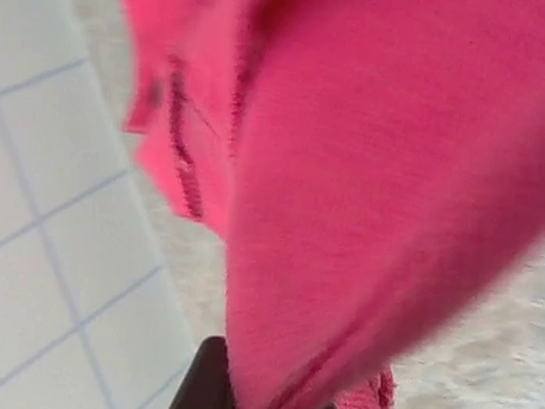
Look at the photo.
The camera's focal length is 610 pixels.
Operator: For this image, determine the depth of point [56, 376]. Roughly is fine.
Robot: 34 cm.
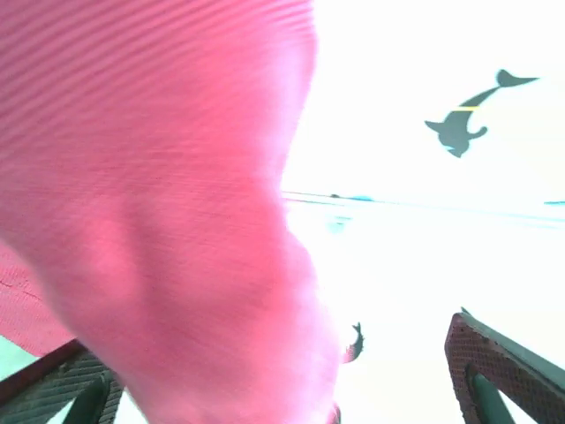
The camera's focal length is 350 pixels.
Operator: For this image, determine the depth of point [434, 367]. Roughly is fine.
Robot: 63 cm.
